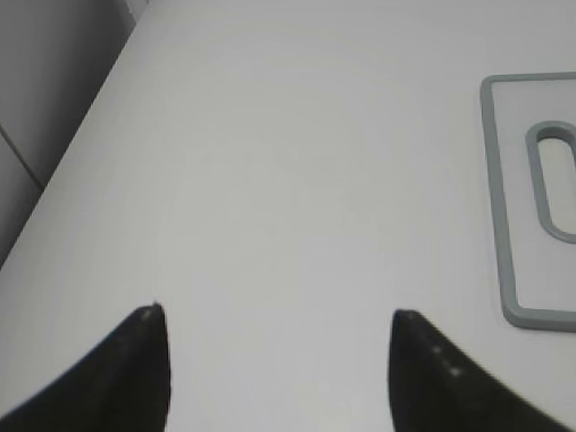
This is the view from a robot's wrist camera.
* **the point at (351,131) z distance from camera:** 18 inches
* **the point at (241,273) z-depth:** 16 inches
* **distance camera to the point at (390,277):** 15 inches
